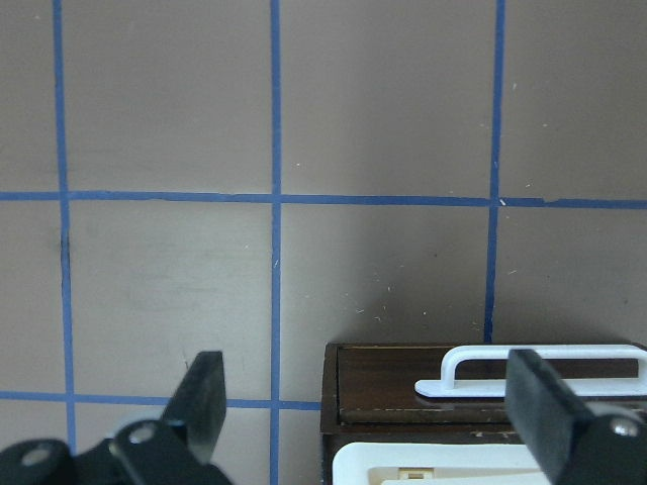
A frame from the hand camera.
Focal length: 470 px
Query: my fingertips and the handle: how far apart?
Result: 0.322 metres
